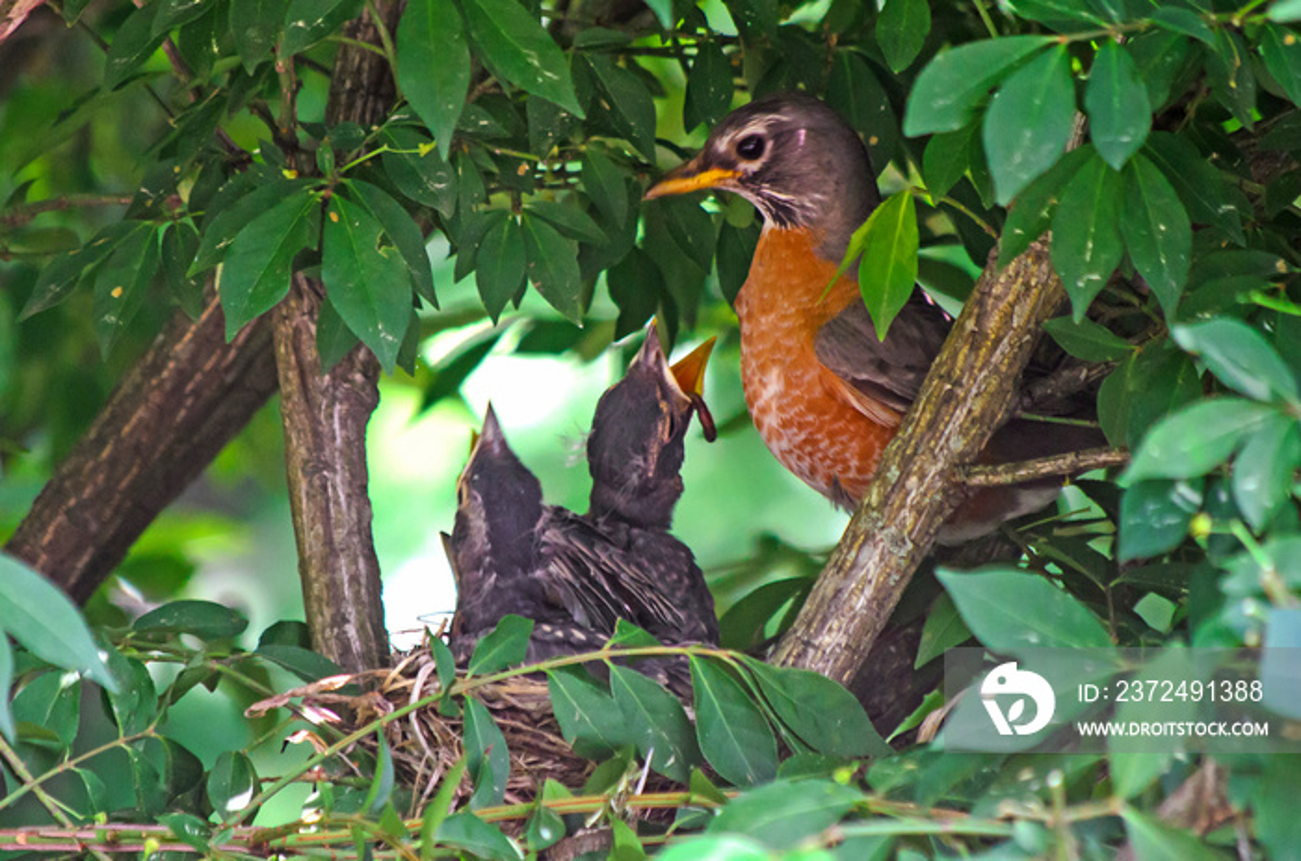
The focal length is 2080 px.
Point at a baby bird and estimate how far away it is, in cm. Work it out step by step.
Pixel: (593, 542)
Opposite edges: (463, 661), (705, 348)
Span in pixels = √((705 - 463)² + (661 - 348)²) = 396 px
Real span ≈ 13.8 cm
Depth = focal length · real span / span in pixels = 2080 · 13.8 / 396 = 72.5 cm
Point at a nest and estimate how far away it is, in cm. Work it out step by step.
Pixel: (443, 733)
Opposite edges: (257, 703), (591, 763)
Span in pixels = √((591 - 257)² + (763 - 703)²) = 339 px
Real span ≈ 10.5 cm
Depth = focal length · real span / span in pixels = 2080 · 10.5 / 339 = 64.4 cm
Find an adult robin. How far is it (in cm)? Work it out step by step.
Pixel: (826, 324)
Opposite edges: (733, 112), (945, 540)
Span in pixels = √((945 - 733)² + (540 - 112)²) = 478 px
Real span ≈ 16.4 cm
Depth = focal length · real span / span in pixels = 2080 · 16.4 / 478 = 71.4 cm
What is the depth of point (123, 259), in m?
0.61
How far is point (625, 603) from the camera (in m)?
0.70
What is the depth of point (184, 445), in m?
0.77
